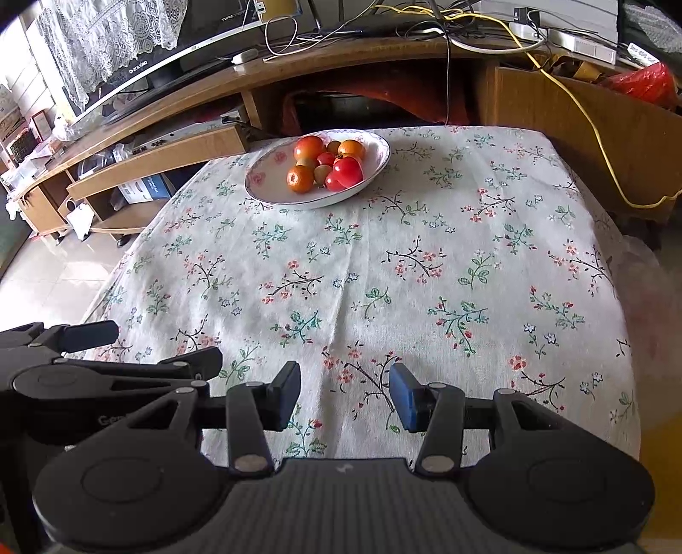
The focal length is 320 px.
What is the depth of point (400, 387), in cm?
11.4
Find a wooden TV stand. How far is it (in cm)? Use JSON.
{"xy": [517, 95], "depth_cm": 34.4}
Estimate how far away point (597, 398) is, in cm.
15.5
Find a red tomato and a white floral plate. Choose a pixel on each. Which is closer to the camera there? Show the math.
Red tomato: pixel (346, 170), depth ≈ 31.1 cm
White floral plate: pixel (266, 177), depth ≈ 39.2 cm
Depths: 31.1 < 39.2
Closer to the camera: red tomato
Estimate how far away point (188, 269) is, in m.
0.335
